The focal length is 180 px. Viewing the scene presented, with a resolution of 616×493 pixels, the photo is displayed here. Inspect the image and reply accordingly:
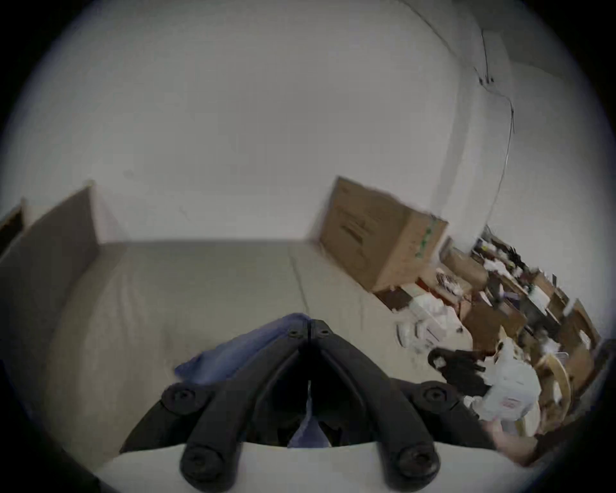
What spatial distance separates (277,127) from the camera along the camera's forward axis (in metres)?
0.842

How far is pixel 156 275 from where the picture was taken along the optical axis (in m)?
0.614

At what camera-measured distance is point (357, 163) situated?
118.0 cm

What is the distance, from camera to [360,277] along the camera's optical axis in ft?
3.232

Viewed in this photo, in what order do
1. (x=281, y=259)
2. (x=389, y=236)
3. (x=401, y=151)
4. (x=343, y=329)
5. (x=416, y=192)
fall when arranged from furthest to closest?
(x=416, y=192), (x=401, y=151), (x=281, y=259), (x=389, y=236), (x=343, y=329)

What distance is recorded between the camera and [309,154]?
100.9cm

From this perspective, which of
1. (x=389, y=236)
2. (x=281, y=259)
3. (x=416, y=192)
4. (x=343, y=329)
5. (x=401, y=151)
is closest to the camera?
(x=343, y=329)

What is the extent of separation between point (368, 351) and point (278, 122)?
1.155 meters

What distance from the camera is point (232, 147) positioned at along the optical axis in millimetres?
796

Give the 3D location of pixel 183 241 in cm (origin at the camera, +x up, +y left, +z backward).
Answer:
(3.2, 71.6, -88.8)

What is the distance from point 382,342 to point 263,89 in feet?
4.299

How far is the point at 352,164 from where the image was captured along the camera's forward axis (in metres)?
1.170

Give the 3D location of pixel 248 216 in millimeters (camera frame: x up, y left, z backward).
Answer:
(182, 355, -1036)

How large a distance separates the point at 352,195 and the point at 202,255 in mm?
911

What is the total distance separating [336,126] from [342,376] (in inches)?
48.32

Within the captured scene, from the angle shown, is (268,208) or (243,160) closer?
(243,160)

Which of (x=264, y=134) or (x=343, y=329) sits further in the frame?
(x=264, y=134)

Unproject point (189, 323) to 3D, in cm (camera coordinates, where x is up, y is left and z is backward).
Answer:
(-25.4, 39.9, -49.3)

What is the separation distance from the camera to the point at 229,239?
1048 mm

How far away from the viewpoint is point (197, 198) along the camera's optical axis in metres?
0.840

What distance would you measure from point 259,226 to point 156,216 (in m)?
0.629

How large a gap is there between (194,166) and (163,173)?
17.5cm
